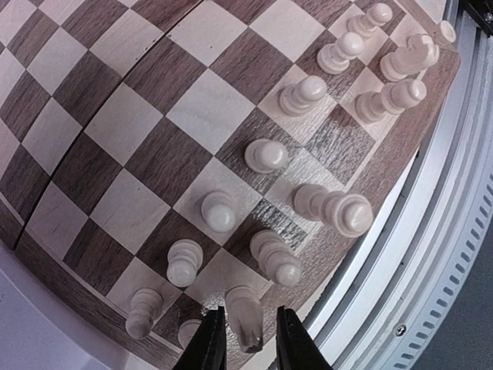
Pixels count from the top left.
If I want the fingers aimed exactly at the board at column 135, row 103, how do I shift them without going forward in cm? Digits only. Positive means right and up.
-5.3, 7.0
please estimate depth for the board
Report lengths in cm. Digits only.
11.7
